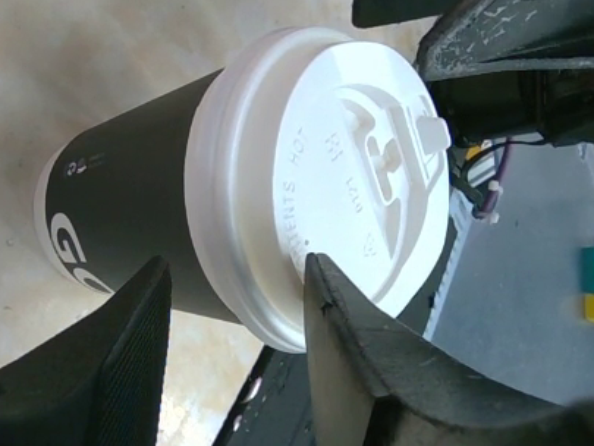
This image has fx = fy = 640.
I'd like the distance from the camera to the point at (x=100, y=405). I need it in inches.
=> 2.8 in
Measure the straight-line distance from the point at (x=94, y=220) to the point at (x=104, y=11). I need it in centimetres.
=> 10.8 cm
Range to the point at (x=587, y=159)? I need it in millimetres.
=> 808 mm
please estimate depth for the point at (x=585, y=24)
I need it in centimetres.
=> 20.5 cm
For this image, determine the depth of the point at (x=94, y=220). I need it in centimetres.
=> 19.1 cm
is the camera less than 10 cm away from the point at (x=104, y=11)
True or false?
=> False
